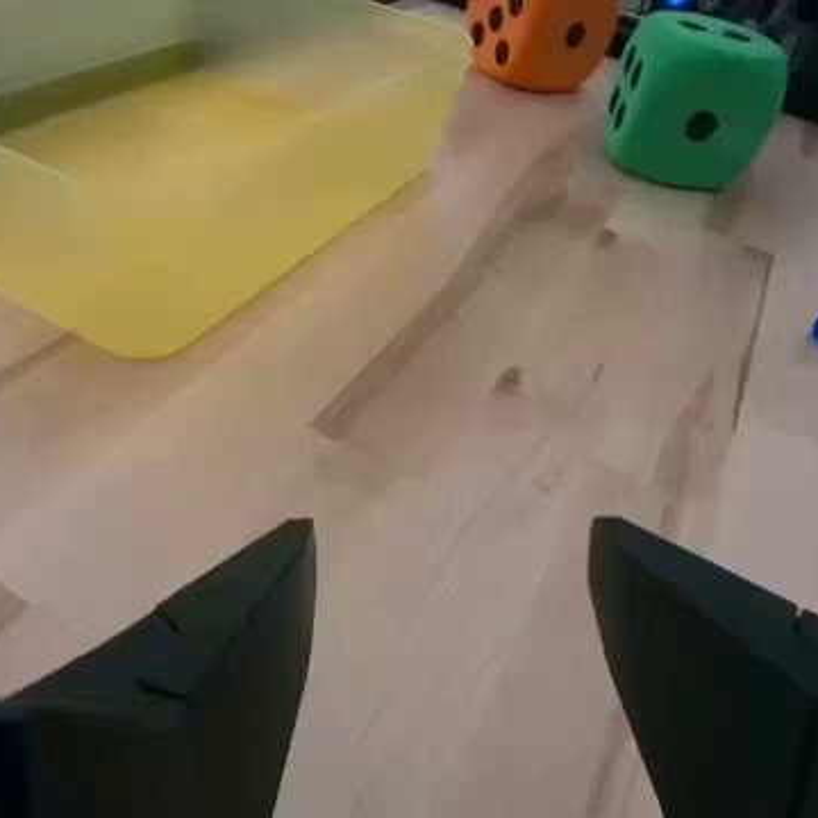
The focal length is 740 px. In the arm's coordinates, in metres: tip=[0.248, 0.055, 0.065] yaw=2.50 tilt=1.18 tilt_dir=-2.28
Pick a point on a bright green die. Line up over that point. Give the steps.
Bright green die: pixel (696, 98)
Going straight down, the gripper lands at: (378, 771)
Error right in the picture ≈ 0.164 m
Error up in the picture ≈ 0.348 m
Picture right, in the arm's axes = (cos(yaw), sin(yaw)) = (cos(2.50), sin(2.50)) = (-0.801, 0.598)
Picture up, in the arm's axes = (-sin(yaw), cos(yaw)) = (-0.598, -0.801)
Move = error right × picture right + error up × picture up = 0.164 × (-0.801, 0.598) + 0.348 × (-0.598, -0.801) = (-0.339, -0.181) m
New position = tip + move = (0.248, 0.055) + (-0.339, -0.181) = (-0.091, -0.126) m
Distance to move = √((-0.339)² + (-0.181)²) = 0.384 m
Lined up already (within 0.02 m)? 0.384 ≥ 0.02, so no
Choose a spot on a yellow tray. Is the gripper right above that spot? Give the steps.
Yellow tray: pixel (117, 151)
Going straight down, the gripper lands at: (378, 771)
Error right in the picture ≈ -0.136 m
Error up in the picture ≈ 0.287 m
Picture right, in the arm's axes = (cos(yaw), sin(yaw)) = (cos(2.50), sin(2.50)) = (-0.801, 0.598)
Picture up, in the arm's axes = (-sin(yaw), cos(yaw)) = (-0.598, -0.801)
Move = error right × picture right + error up × picture up = -0.136 × (-0.801, 0.598) + 0.287 × (-0.598, -0.801) = (-0.063, -0.311) m
New position = tip + move = (0.248, 0.055) + (-0.063, -0.311) = (0.185, -0.256) m
Distance to move = √((-0.063)² + (-0.311)²) = 0.317 m
Lined up (within 0.02 m)? 0.317 ≥ 0.02, so no
